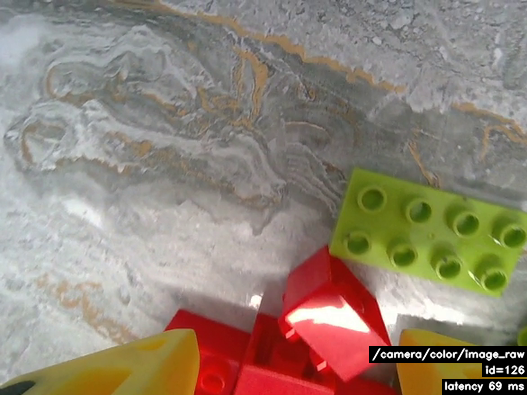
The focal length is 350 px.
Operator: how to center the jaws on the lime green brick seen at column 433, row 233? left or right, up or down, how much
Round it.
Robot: 5 cm right, then 1 cm up
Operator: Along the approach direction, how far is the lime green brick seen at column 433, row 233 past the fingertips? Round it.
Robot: around 4 cm
